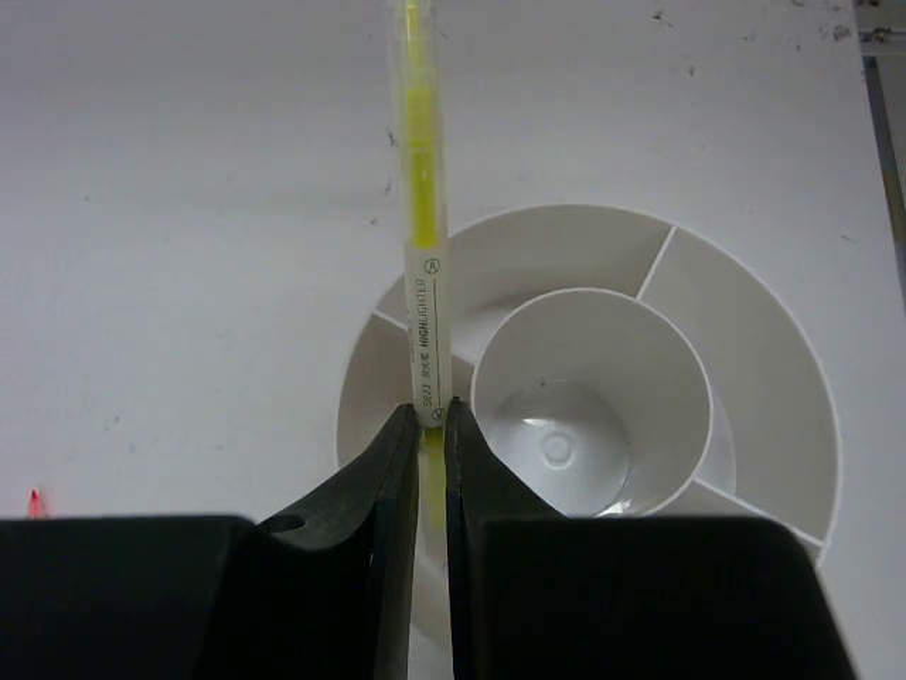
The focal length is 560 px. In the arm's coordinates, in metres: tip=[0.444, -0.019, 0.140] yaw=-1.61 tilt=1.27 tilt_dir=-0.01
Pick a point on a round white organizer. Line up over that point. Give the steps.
Round white organizer: pixel (738, 326)
Spot straight below the gripper: (436, 415)
Gap right in the picture ~ 0.090 m
Gap up in the picture ~ 0.029 m
Picture right, in the arm's axes = (cos(yaw), sin(yaw)) = (cos(-1.61), sin(-1.61)) = (-0.039, -0.999)
Picture up, in the arm's axes = (-sin(yaw), cos(yaw)) = (0.999, -0.039)
Move = gap right * picture right + gap up * picture up = 0.090 * (-0.039, -0.999) + 0.029 * (0.999, -0.039) = (0.025, -0.091) m
New position = tip + move = (0.444, -0.019) + (0.025, -0.091) = (0.469, -0.110) m
Distance to move = sqrt(0.025**2 + (-0.091)**2) = 0.094 m
Lined up already (within 0.02 m)? 0.094 >= 0.02, so no
